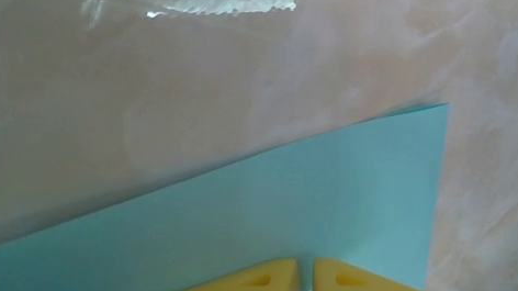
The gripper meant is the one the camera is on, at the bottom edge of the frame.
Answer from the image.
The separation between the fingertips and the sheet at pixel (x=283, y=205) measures 20 millimetres.
